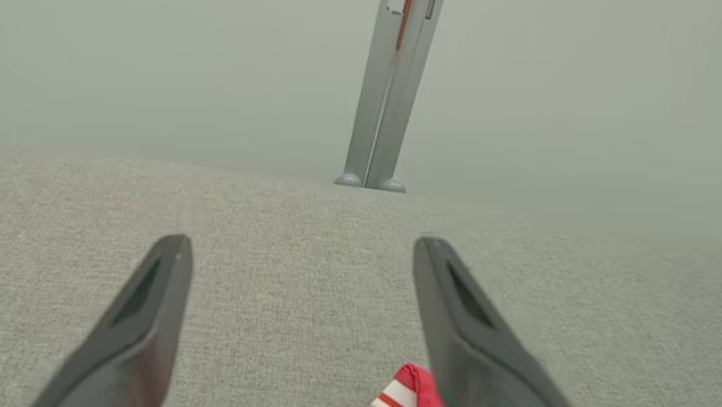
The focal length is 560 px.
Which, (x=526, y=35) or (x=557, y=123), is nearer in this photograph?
(x=526, y=35)

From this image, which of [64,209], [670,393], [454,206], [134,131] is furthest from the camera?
[134,131]

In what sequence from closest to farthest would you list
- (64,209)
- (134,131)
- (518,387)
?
(518,387) → (64,209) → (134,131)

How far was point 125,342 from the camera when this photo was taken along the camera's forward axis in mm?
74

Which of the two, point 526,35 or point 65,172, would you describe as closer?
point 65,172

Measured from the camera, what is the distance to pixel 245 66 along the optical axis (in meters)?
0.719

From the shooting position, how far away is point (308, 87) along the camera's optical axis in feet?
2.436

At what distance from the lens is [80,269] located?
30.3 cm

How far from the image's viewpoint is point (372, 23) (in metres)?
0.715

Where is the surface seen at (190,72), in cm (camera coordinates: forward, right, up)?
(71.2, -22.2, 17.3)

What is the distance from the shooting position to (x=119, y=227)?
348 millimetres

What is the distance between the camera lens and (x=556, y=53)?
762mm

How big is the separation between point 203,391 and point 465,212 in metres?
0.291

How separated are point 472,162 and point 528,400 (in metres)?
0.766

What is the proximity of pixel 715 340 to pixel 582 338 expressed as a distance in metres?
0.100

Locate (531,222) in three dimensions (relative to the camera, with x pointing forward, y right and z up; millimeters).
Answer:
(489, 141, -16)

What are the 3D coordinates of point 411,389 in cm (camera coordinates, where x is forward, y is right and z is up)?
(25.7, 2.3, -8.5)

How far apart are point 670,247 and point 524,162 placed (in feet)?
1.116

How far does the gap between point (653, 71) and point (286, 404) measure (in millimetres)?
728

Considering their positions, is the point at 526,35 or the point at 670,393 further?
the point at 526,35

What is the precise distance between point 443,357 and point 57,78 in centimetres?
75.8

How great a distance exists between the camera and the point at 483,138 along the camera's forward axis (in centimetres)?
80.6

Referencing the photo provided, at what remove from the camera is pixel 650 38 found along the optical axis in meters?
0.767
